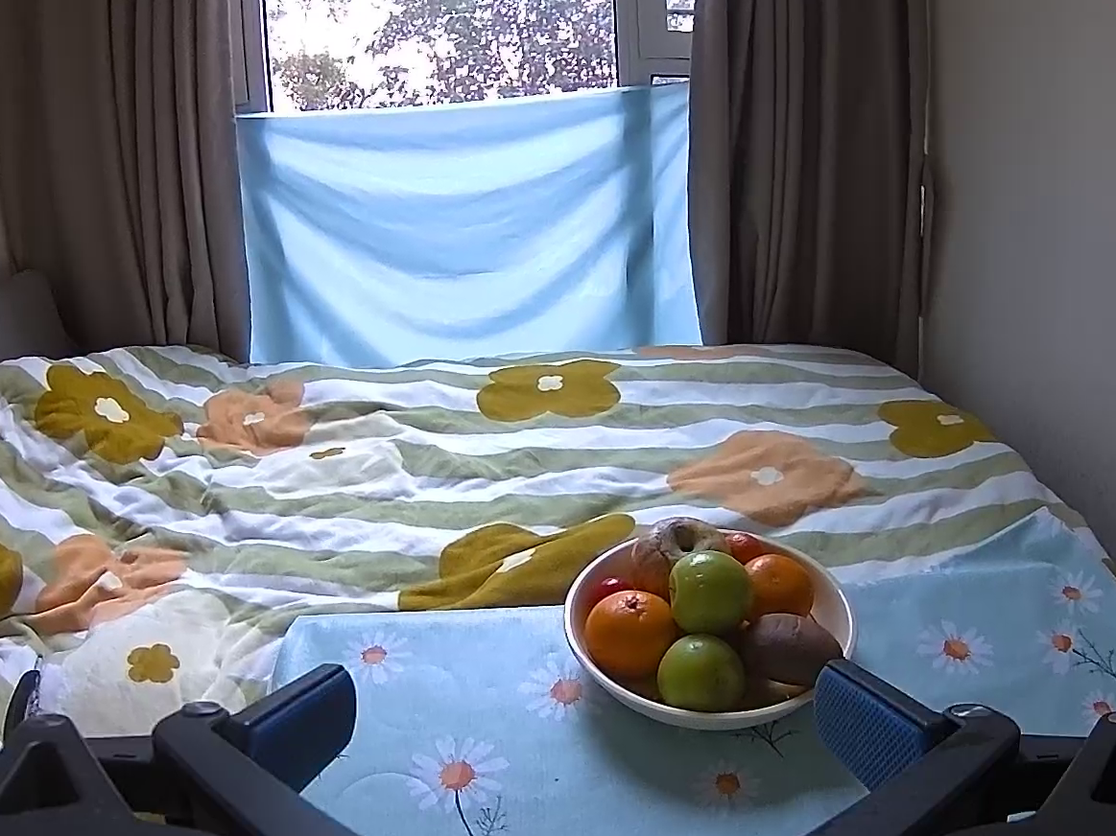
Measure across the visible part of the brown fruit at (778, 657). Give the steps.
Real span ≈ 4.9 cm
Edges: (758, 679), (815, 621)
Span in the image = √((815 − 758)² + (679 − 621)²) = 81 px
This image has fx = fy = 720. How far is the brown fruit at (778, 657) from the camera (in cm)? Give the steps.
Depth = focal length × real span ÷ span in the image = 720 × 4.9 ÷ 81 = 43.6 cm
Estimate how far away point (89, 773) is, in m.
0.07
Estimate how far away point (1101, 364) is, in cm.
96.4
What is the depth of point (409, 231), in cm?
160.8
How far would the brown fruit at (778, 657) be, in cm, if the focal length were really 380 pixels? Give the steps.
Depth = focal length × real span ÷ span in the image = 380 × 4.9 ÷ 81 = 23.0 cm
